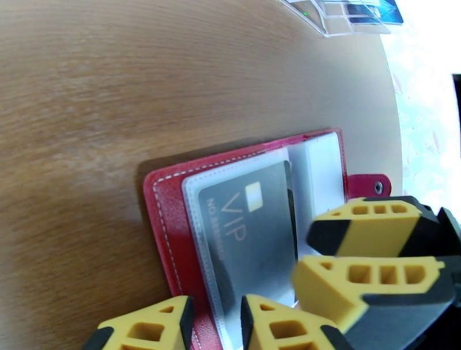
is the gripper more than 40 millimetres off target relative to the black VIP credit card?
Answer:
No
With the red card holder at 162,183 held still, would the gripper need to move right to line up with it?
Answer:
No
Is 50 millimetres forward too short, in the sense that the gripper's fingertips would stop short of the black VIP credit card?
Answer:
No
